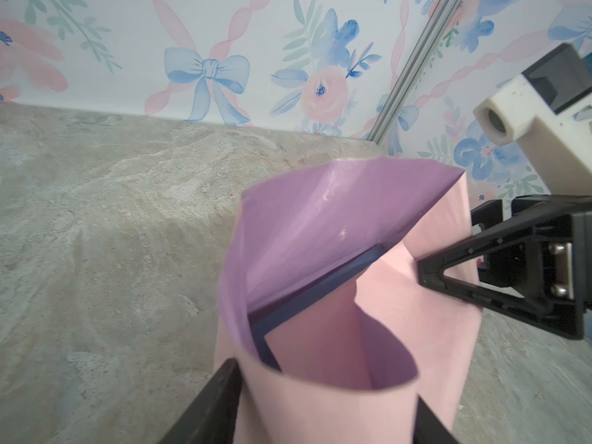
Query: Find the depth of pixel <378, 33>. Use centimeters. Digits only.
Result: 55.9
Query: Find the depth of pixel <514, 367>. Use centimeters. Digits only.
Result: 31.4
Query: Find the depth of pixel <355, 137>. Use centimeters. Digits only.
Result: 73.5
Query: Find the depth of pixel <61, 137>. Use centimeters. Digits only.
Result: 32.1
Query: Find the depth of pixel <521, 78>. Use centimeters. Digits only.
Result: 14.3
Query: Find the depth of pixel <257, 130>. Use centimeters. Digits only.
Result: 51.6
